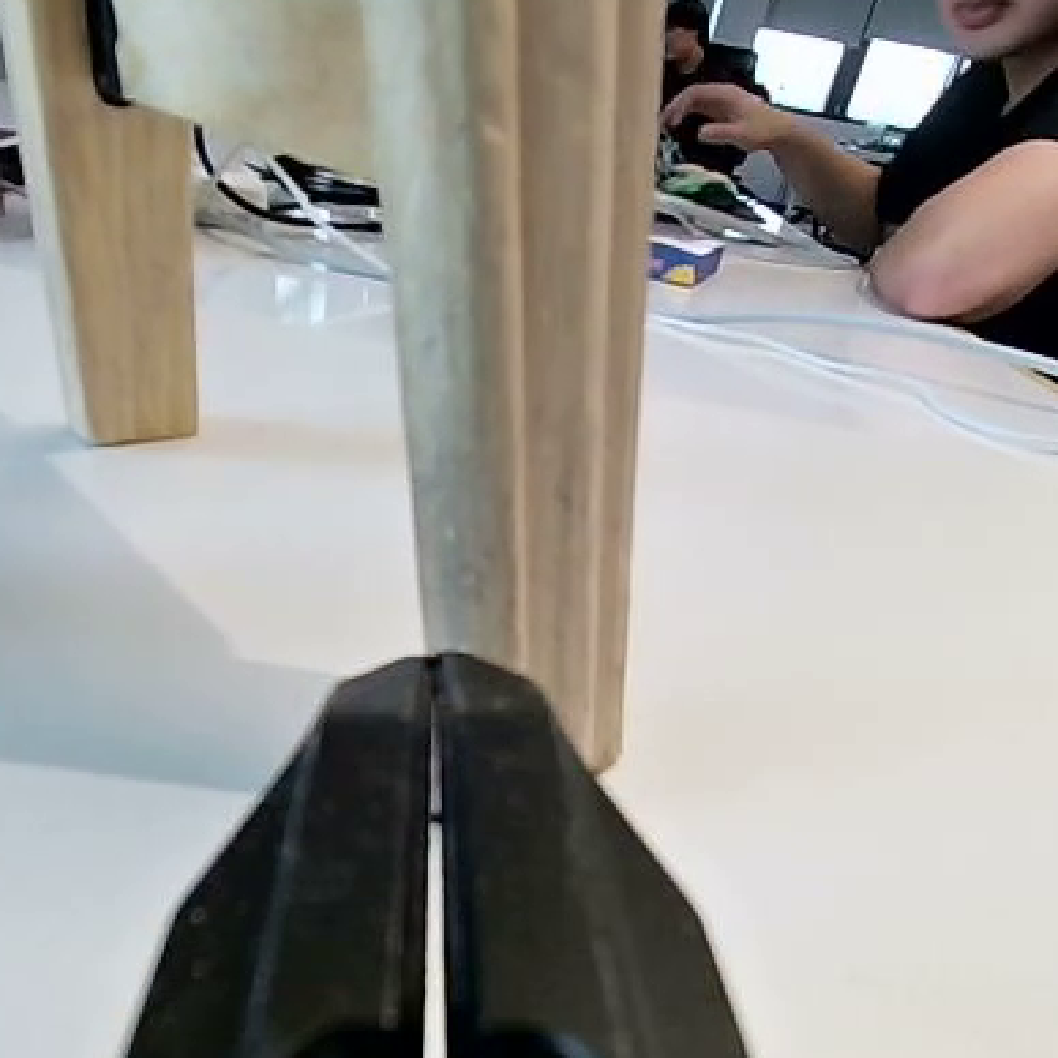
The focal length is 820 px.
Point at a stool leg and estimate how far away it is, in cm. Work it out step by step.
Location: (110, 170)
Edges: (33, 207), (189, 181)
Size in the image = √((189 - 33)² + (207 - 181)²) = 158 px
Physical size ≈ 4.0 cm
Depth = focal length × physical size / size in the image = 820 × 4.0 / 158 = 20.8 cm
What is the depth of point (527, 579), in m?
0.127
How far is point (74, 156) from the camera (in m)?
0.199
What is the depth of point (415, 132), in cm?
10.1
